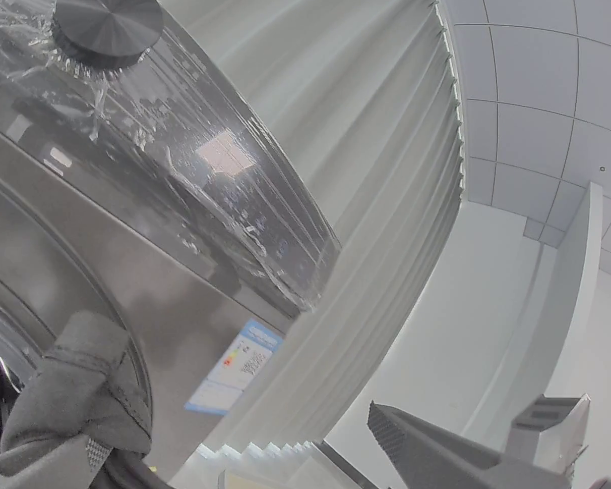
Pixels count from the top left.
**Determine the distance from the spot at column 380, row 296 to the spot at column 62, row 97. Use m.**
1.71

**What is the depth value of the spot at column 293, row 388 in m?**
1.20

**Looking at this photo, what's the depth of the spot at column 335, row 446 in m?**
2.00

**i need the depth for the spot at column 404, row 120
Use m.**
1.25

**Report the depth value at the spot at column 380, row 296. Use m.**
1.65

